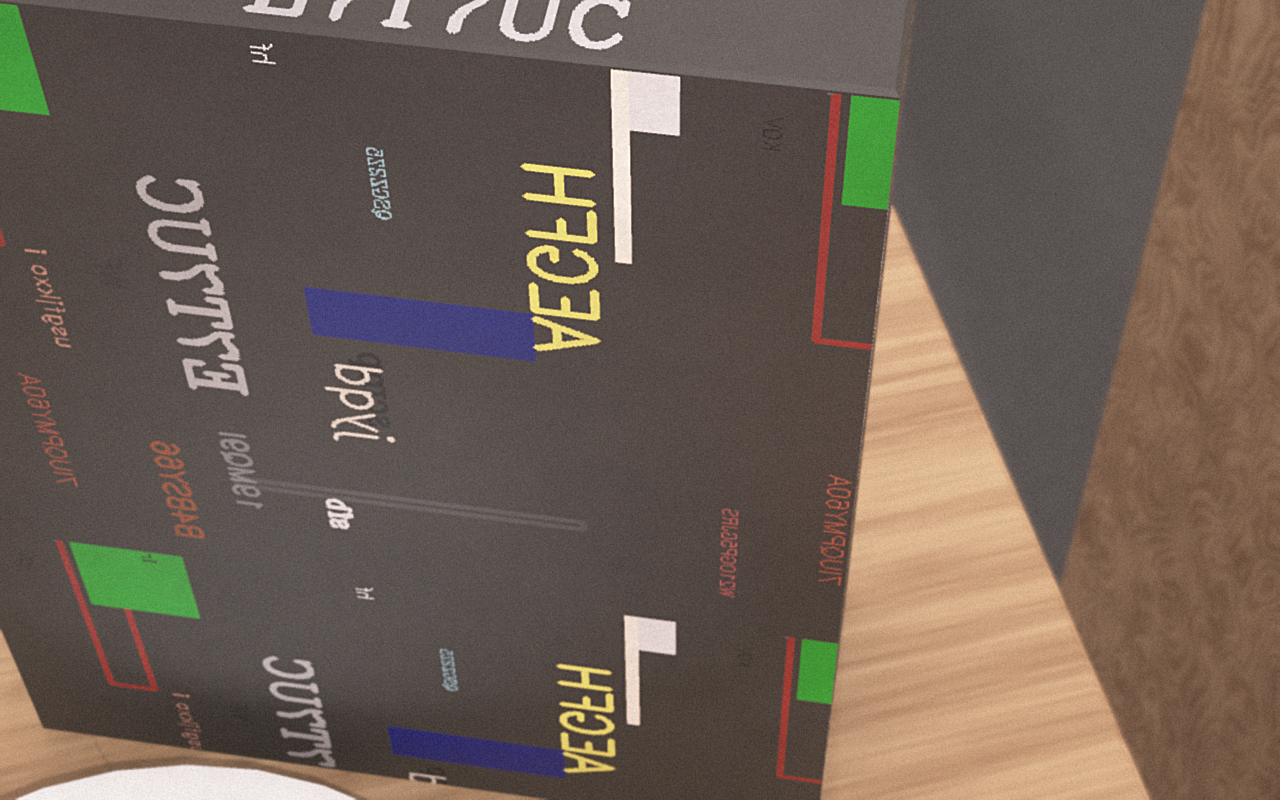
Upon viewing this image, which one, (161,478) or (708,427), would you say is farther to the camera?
(161,478)

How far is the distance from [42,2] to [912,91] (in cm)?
147.8

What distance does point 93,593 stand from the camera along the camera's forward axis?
0.45m

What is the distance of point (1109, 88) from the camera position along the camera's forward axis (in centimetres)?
175.7

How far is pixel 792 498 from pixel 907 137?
1373 mm

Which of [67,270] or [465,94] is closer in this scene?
[465,94]

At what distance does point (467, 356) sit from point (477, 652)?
0.09m

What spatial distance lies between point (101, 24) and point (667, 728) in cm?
19.2

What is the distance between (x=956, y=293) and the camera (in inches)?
64.34

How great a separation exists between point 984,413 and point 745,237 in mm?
1256

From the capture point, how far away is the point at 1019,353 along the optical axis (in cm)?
160.1

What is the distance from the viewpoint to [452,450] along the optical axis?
387 millimetres

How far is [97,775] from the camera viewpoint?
1.600ft

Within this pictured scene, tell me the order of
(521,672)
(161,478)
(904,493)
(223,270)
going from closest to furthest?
(223,270) < (161,478) < (521,672) < (904,493)

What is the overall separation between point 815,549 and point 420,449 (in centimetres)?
6.9

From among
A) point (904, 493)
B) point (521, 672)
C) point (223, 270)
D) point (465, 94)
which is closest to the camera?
point (465, 94)

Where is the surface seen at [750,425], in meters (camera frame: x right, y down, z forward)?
(0.018, 0.004, 0.369)

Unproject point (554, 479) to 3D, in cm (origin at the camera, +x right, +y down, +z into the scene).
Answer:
(-1.4, 1.3, 38.9)

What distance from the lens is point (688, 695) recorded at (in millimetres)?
439

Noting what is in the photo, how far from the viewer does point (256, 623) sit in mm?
444

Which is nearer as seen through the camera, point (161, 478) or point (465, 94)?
point (465, 94)

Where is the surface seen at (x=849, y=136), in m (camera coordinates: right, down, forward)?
(0.028, -0.036, 0.314)

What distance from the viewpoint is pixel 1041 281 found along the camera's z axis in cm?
164.0
